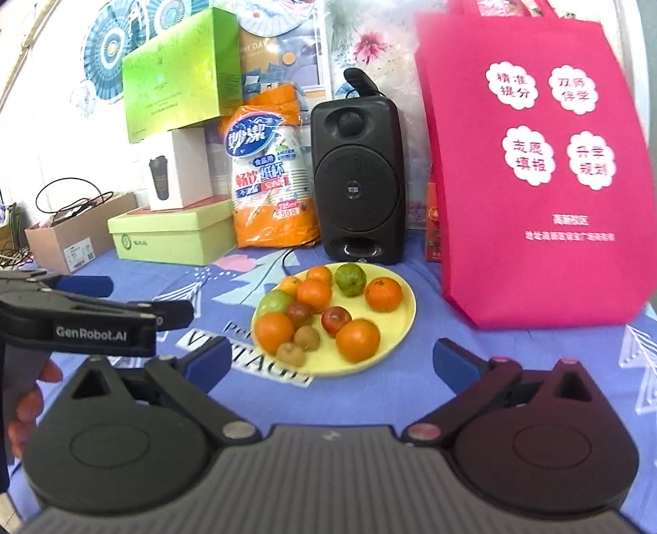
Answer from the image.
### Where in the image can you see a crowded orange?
[358, 340]

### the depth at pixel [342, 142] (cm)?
41.2 cm

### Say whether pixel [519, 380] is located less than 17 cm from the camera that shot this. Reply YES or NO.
YES

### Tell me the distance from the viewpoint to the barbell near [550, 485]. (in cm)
No barbell in view, so I can't say.

